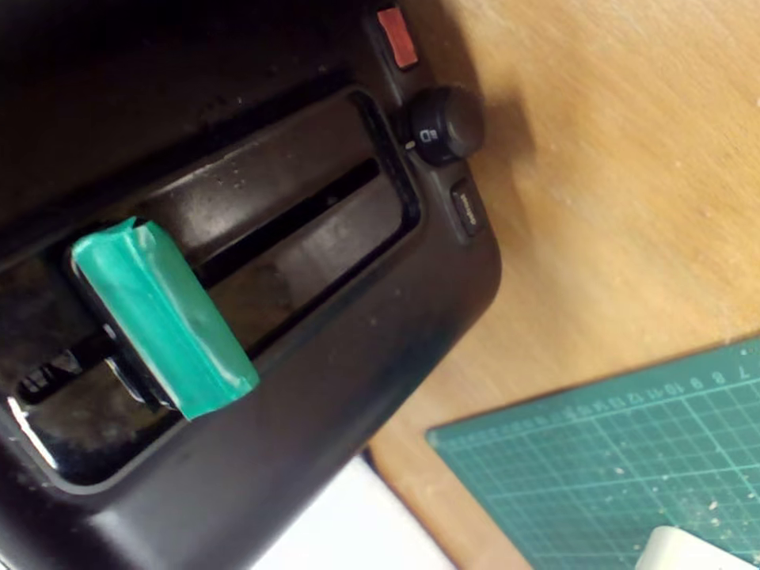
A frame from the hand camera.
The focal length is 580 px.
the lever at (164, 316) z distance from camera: 0.166 meters
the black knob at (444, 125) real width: 0.038 meters
